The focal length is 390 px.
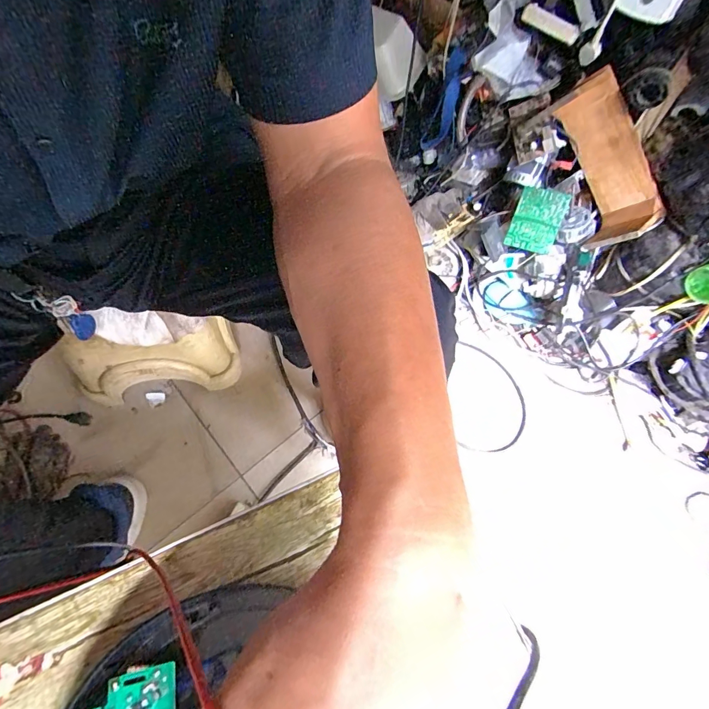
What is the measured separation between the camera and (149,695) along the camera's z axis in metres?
0.211

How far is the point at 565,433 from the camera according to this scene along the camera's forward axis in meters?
0.855

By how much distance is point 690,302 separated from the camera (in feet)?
2.452

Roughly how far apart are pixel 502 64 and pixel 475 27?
0.083 meters

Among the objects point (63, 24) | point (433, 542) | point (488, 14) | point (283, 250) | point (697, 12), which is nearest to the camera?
point (433, 542)

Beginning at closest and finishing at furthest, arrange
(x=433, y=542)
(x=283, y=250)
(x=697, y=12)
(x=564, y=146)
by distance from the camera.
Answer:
(x=433, y=542)
(x=283, y=250)
(x=697, y=12)
(x=564, y=146)

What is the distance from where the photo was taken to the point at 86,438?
2.457ft

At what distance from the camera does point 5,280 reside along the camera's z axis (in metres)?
0.380

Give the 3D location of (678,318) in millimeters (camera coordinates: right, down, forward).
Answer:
(652, -72, 794)

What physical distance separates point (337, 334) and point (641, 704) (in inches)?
39.61

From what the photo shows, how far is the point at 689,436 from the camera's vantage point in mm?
813

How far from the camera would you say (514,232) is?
2.768ft

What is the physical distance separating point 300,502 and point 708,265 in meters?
0.823

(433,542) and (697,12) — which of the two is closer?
(433,542)

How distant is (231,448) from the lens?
754 mm

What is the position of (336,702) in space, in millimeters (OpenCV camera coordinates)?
(-5, 90, 101)

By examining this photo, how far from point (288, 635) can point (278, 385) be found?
28.13 inches

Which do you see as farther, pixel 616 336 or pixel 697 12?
pixel 616 336

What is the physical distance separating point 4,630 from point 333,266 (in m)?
0.297

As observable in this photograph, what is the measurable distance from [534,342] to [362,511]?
2.773 feet

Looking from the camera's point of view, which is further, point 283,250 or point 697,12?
point 697,12

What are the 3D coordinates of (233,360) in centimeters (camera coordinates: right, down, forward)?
(-24.0, 1.1, 78.2)

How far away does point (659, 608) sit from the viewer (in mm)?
761
